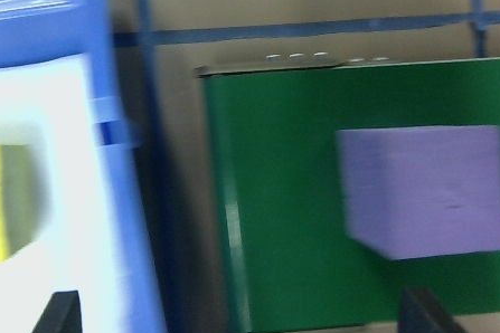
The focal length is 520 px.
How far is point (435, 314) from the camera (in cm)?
12.3
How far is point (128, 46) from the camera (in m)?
0.358
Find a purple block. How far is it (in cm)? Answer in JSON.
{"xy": [427, 193], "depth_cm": 25.5}
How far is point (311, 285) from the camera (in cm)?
29.2
